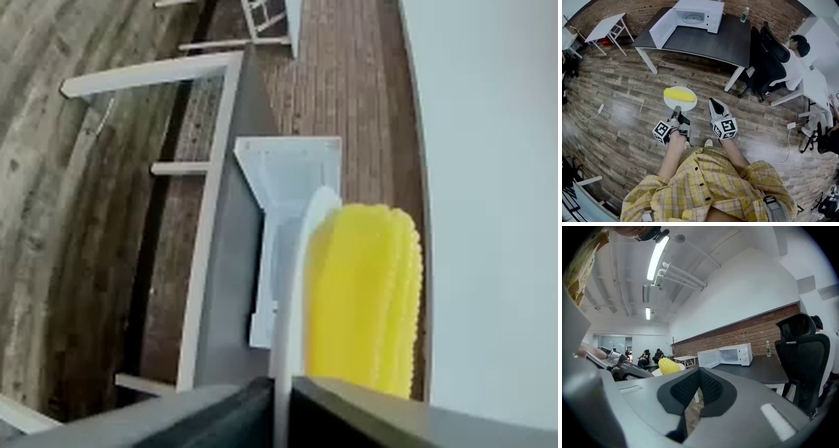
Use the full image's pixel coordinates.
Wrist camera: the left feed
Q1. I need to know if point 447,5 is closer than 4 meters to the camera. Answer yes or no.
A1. Yes.

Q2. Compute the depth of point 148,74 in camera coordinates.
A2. 0.93 meters.

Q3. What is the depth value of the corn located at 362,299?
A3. 0.14 meters.

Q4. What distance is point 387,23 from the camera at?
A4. 1.84 meters.

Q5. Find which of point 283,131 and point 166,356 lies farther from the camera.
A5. Point 283,131.

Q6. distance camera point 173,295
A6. 1.53 meters.

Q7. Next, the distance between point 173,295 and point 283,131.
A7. 1.04 meters.

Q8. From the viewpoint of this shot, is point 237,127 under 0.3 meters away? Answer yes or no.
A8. No.

